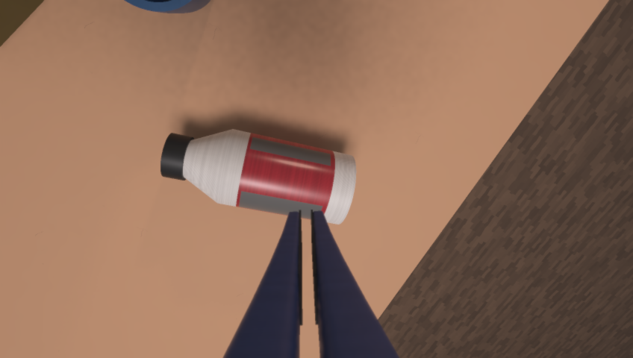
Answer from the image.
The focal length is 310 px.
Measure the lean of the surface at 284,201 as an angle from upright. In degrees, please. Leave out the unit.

77

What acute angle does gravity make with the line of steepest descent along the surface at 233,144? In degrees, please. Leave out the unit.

34

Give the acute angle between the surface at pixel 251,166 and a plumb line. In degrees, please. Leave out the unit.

62

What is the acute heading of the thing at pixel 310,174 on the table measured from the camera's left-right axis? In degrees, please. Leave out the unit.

15

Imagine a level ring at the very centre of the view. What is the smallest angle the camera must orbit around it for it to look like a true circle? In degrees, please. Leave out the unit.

23

